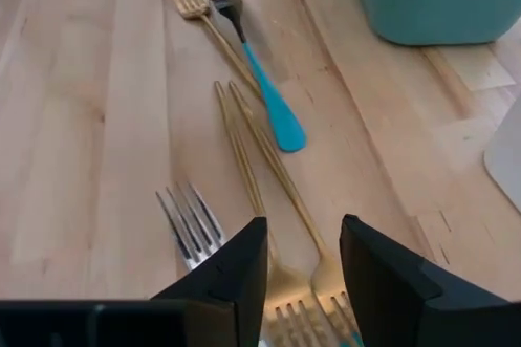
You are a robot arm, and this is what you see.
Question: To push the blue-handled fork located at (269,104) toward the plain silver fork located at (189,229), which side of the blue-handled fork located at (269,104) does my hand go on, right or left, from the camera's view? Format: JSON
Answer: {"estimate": "right"}

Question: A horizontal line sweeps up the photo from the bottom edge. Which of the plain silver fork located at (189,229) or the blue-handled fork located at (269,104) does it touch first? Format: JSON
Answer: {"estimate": "the plain silver fork"}

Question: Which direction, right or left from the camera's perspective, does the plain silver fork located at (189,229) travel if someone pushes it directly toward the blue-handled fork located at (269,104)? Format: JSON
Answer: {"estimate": "right"}

